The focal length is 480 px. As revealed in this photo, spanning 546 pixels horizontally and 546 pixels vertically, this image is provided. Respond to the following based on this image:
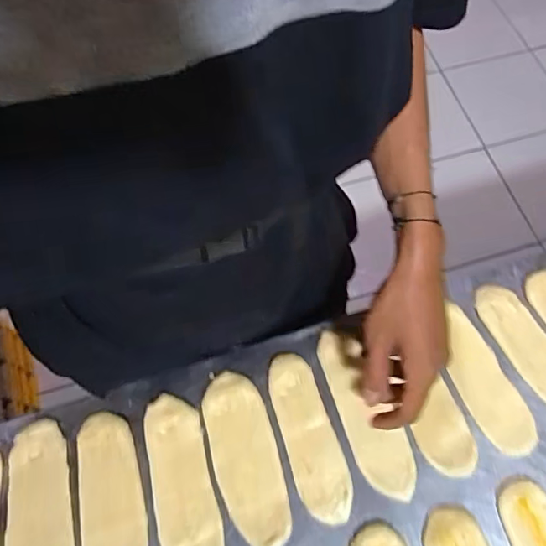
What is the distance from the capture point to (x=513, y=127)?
1.996 m

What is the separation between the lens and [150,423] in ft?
1.810

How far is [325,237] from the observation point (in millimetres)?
487

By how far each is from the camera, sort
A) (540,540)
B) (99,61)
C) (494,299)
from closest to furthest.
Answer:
(99,61)
(540,540)
(494,299)

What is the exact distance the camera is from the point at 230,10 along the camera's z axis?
0.749ft

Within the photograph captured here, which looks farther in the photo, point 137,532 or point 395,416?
point 137,532

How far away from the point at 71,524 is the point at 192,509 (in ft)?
0.372

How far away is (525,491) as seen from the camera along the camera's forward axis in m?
0.471

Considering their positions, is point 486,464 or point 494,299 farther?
point 494,299

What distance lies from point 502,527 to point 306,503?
0.194 m

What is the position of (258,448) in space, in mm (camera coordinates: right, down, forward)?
(-9, 178, 528)

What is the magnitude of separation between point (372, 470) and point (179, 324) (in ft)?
0.807

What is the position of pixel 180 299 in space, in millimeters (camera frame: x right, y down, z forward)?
(-75, 20, 438)

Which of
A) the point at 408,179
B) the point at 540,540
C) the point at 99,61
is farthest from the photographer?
the point at 540,540

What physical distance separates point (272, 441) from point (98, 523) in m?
0.176

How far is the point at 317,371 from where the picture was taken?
55.2cm

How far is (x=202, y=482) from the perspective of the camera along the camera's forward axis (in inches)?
20.71

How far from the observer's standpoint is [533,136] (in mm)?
1905

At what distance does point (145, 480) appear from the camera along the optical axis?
53.3 centimetres

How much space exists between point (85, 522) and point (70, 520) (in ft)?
0.050

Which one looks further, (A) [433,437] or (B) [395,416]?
(A) [433,437]

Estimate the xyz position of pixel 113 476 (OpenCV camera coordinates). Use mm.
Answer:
(-152, 199, 536)

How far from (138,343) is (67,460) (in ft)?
0.520
